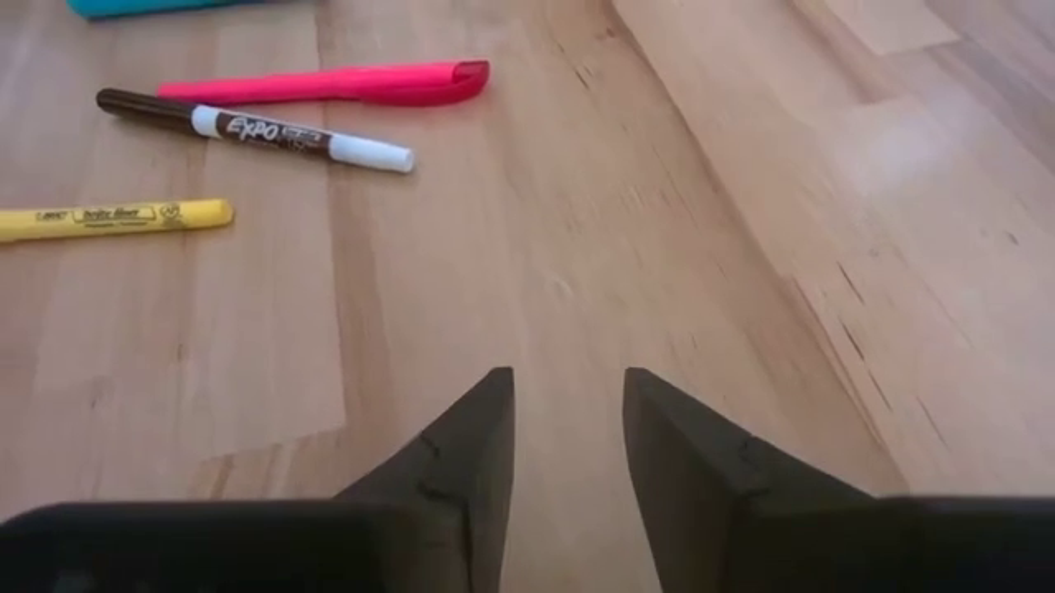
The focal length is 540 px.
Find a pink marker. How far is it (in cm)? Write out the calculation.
Location: (412, 84)
Opposite edges: (175, 100), (486, 81)
Size in the image = √((486 − 175)² + (100 − 81)²) = 312 px
Actual size ≈ 12.8 cm
Distance = focal length × actual size ÷ size in the image = 540 × 12.8 ÷ 312 = 22.2 cm
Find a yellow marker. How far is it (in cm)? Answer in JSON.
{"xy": [93, 221], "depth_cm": 18.0}
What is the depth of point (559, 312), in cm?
16.5
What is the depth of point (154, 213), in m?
0.180
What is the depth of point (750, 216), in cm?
18.2
